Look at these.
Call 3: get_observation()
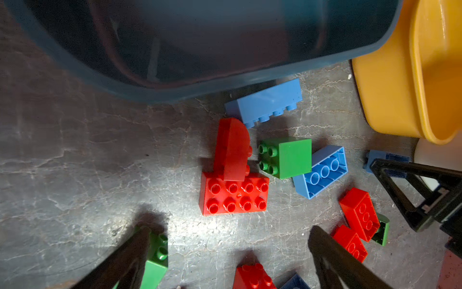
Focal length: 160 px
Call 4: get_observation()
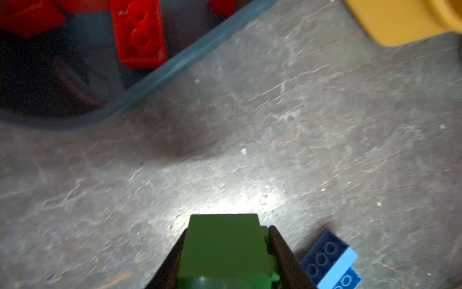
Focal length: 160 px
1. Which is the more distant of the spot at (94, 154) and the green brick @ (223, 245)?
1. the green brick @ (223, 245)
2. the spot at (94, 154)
2. the spot at (94, 154)
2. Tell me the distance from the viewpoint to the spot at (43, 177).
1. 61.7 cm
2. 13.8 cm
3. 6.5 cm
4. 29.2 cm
2. 13.8 cm
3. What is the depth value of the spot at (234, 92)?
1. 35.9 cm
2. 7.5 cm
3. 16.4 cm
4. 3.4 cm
3. 16.4 cm
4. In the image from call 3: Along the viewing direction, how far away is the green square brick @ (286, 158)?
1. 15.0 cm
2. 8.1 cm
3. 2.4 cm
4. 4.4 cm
1. 15.0 cm
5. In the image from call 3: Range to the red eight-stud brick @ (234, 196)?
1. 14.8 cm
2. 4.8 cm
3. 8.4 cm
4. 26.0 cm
1. 14.8 cm
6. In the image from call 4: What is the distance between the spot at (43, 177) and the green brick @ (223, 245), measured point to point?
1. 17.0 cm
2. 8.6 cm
1. 17.0 cm
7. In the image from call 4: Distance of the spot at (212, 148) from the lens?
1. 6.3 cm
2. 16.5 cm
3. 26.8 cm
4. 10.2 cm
2. 16.5 cm
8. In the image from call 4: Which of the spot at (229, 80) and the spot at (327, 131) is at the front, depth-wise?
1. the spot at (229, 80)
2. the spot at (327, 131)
1. the spot at (229, 80)
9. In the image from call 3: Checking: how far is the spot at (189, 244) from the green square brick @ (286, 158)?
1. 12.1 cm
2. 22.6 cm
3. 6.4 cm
1. 12.1 cm
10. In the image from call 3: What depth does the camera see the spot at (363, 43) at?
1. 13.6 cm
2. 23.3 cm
1. 13.6 cm
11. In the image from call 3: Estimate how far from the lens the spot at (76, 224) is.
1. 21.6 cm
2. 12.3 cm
2. 12.3 cm
